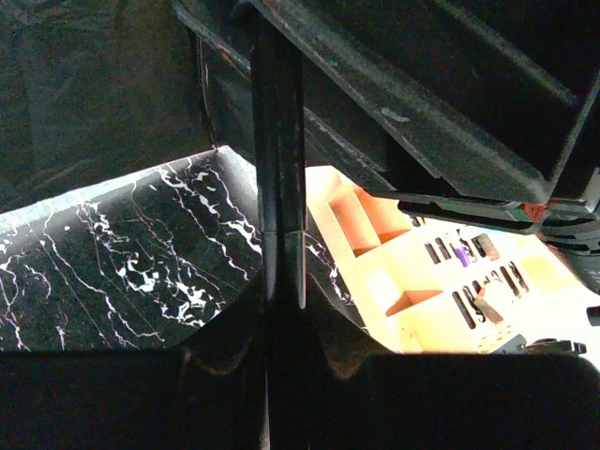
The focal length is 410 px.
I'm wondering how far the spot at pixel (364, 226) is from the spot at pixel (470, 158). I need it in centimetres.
about 41.8 centimeters
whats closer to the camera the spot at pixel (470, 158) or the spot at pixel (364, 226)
the spot at pixel (470, 158)
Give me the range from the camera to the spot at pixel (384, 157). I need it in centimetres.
about 11.3 centimeters
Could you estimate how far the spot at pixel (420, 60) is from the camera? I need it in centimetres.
about 8.2 centimeters
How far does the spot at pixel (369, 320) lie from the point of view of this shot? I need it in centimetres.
about 50.2 centimeters
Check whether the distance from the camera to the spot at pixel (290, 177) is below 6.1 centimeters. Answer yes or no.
no
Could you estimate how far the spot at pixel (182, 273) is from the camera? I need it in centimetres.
about 44.8 centimeters
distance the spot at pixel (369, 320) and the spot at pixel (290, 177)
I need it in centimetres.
about 44.1 centimeters
